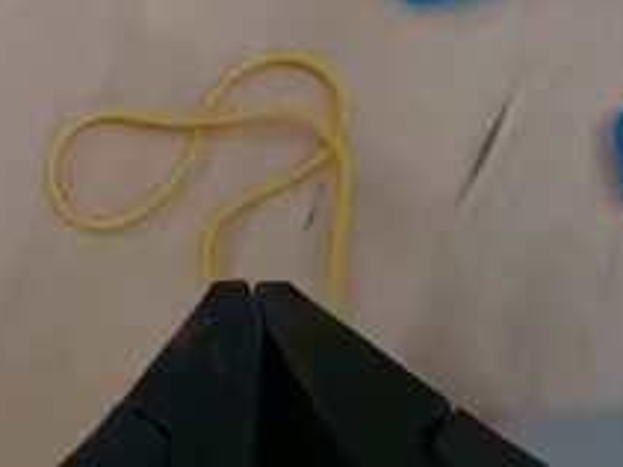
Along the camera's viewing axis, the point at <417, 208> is 25.3 centimeters out.
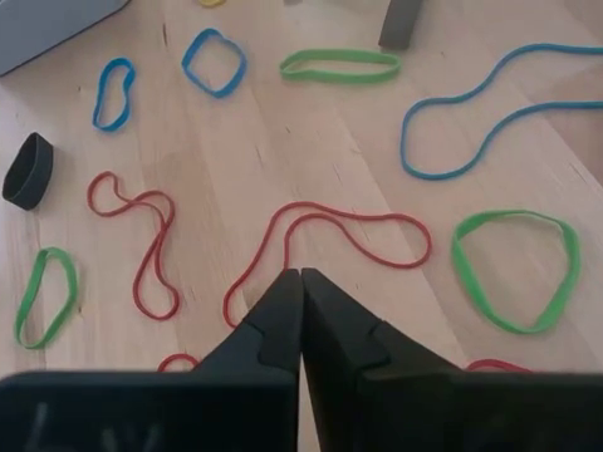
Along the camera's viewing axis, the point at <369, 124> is 25.5 centimeters out.
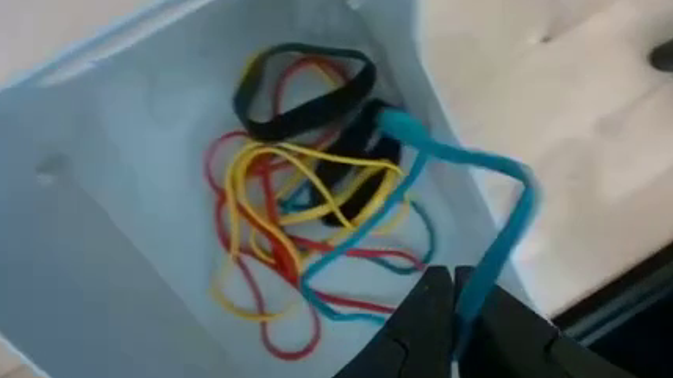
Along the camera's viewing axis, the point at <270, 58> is 20.1 centimeters out.
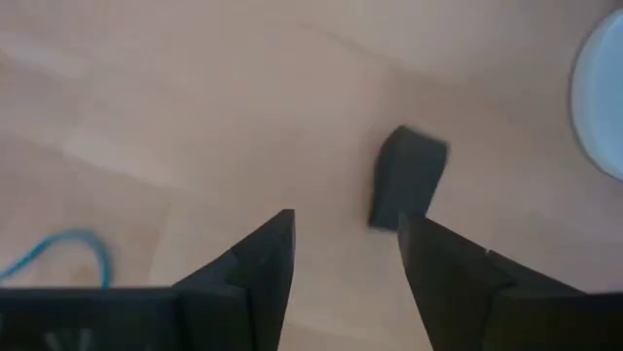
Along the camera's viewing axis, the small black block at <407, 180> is 15.0 centimeters out.
